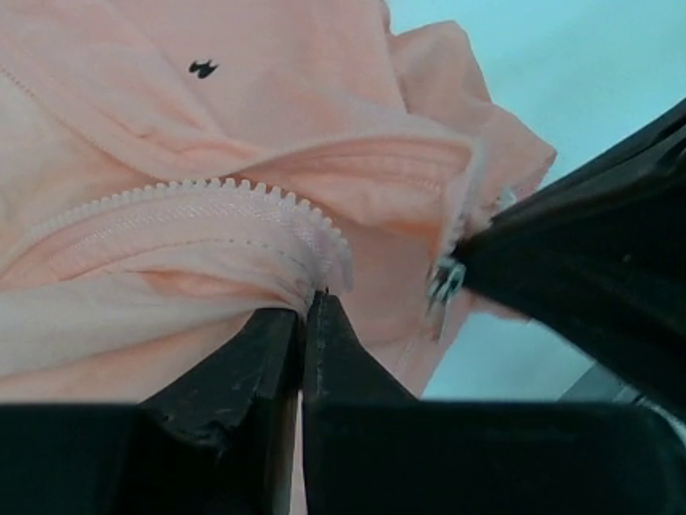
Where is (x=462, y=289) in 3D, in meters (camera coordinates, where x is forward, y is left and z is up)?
(0.177, -0.033, -0.009)

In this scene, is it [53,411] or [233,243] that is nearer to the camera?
[53,411]

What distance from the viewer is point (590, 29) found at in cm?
48.7

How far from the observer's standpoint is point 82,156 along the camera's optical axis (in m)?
0.316

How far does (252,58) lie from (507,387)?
0.247 m

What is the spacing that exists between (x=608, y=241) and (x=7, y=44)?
0.960 feet

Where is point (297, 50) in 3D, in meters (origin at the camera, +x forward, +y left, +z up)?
(0.363, 0.027, 0.121)

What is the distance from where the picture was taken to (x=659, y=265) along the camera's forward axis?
0.135 meters

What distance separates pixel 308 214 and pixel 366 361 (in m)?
0.051

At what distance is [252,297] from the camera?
0.139 meters

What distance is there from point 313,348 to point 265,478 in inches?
1.19

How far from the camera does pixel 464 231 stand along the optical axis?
0.172 m

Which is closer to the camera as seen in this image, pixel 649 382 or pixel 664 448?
pixel 664 448

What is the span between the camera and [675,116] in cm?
13.1

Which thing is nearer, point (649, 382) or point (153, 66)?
point (649, 382)

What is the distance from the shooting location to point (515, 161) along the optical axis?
1.344 ft

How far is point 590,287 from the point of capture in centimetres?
15.0

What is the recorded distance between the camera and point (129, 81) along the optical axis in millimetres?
338

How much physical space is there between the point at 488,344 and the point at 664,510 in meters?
0.368

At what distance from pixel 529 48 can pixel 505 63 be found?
0.028 m

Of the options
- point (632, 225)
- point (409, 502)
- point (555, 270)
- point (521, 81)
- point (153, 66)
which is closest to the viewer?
point (409, 502)

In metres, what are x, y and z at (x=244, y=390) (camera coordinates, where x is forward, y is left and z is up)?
(0.088, 0.014, -0.018)

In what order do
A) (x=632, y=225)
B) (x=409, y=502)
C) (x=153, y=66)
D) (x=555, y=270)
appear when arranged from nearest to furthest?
(x=409, y=502) → (x=632, y=225) → (x=555, y=270) → (x=153, y=66)
